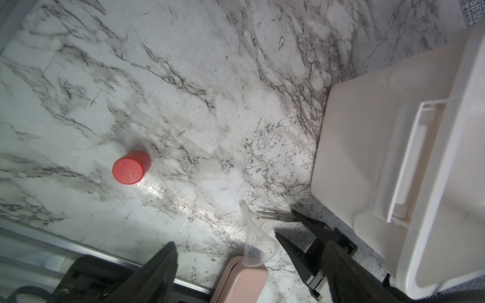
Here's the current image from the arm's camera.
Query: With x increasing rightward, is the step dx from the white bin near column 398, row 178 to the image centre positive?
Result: No
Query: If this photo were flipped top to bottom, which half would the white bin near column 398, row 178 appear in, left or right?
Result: Right
